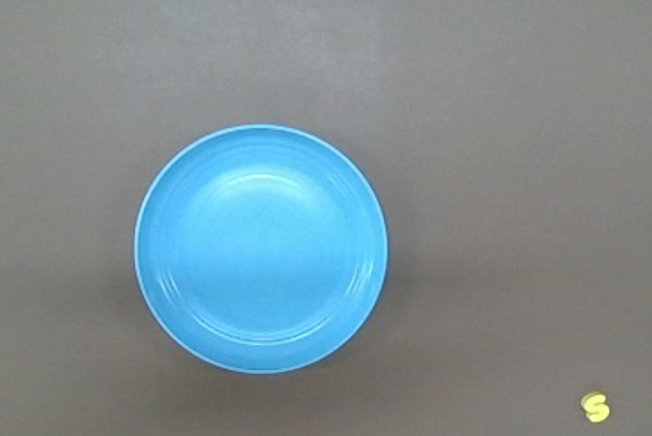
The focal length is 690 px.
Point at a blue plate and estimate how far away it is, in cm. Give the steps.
Pixel: (260, 228)
Edges: (135, 249), (386, 249)
Span in the image = 386 − 135 = 251 px
Physical span ≈ 19.7 cm
Depth = focal length × physical span / span in the image = 690 × 19.7 / 251 = 54.2 cm
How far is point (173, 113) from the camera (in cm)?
54.3
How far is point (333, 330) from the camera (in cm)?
56.3
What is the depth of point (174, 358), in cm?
57.8
